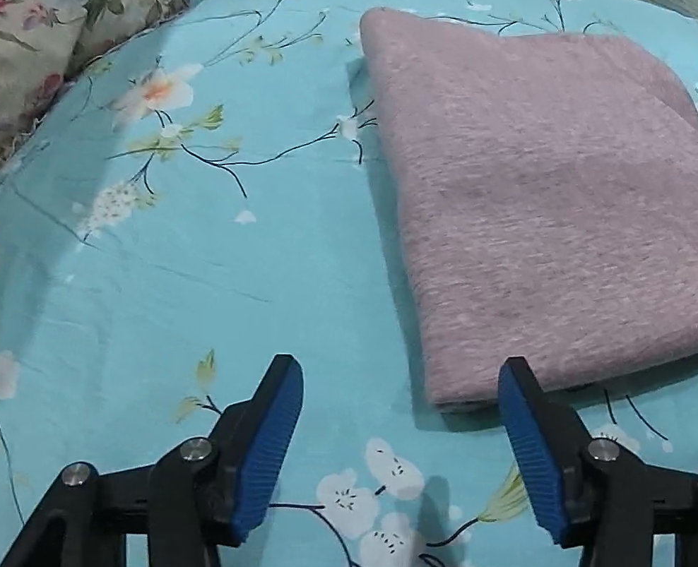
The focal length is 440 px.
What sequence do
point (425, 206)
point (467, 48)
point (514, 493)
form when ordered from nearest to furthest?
point (514, 493), point (425, 206), point (467, 48)

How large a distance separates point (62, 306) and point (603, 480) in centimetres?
28.0

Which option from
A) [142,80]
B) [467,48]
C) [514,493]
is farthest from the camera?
[142,80]

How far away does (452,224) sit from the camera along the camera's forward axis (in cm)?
20.0

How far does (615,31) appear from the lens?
36.5 cm

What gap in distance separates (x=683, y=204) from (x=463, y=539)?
0.689 feet

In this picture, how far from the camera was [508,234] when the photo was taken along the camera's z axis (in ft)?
0.633

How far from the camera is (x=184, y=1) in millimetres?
467

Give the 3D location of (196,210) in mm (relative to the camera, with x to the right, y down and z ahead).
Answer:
(-99, -45, 267)

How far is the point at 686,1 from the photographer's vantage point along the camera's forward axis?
1.159ft

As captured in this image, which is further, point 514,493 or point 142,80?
point 142,80

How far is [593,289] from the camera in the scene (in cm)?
17.3

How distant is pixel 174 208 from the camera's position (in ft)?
0.886

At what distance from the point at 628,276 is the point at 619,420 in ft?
0.224

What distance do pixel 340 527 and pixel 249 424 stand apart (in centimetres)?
9.3

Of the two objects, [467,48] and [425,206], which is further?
[467,48]

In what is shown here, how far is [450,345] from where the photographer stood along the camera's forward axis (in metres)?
0.171

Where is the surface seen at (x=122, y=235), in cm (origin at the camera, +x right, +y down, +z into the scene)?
(-15.1, -2.9, 26.0)

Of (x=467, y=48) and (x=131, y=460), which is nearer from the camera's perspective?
(x=131, y=460)

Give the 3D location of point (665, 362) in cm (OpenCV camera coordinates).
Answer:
(14.4, 4.0, 16.0)

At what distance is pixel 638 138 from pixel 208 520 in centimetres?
28.7

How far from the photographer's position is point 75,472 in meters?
0.072

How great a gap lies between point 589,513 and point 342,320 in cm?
16.1
